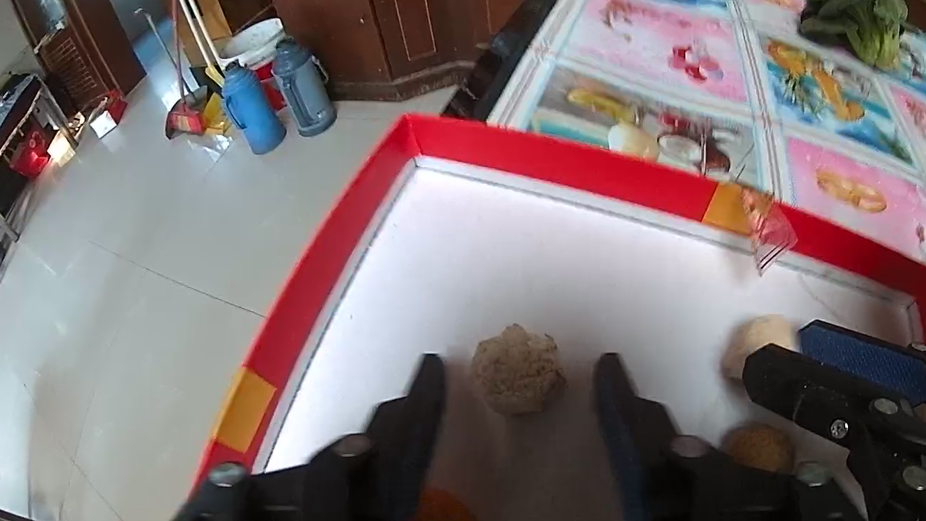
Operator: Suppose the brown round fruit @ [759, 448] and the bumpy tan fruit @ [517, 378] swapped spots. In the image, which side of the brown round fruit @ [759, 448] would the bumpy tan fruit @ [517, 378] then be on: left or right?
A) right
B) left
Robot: A
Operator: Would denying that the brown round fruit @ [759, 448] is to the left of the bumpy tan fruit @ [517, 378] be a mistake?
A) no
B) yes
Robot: A
